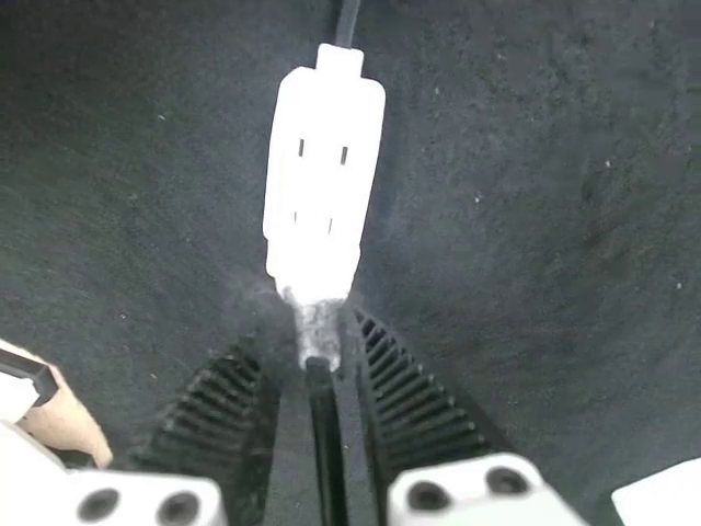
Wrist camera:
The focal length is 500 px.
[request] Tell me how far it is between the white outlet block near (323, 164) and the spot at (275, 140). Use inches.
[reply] 0.7 inches
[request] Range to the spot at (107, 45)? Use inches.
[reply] 5.6 inches
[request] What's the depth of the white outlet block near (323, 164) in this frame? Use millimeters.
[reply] 136 millimeters
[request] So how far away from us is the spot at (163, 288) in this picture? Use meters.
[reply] 0.179 meters
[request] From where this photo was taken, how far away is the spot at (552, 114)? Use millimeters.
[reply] 148 millimeters
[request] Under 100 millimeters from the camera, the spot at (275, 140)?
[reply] no
